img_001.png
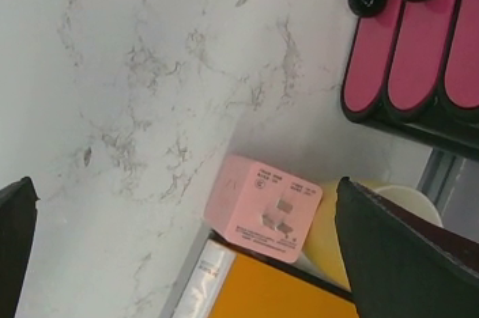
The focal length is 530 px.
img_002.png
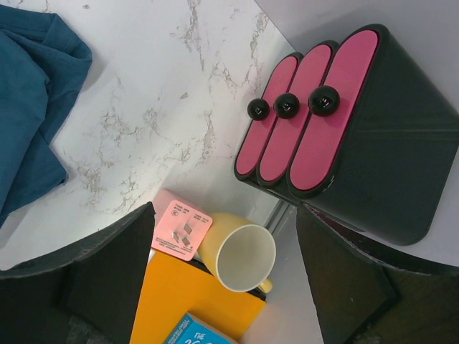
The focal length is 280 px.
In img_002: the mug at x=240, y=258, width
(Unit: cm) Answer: 9.1
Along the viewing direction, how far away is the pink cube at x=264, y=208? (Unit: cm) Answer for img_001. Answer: 37.5
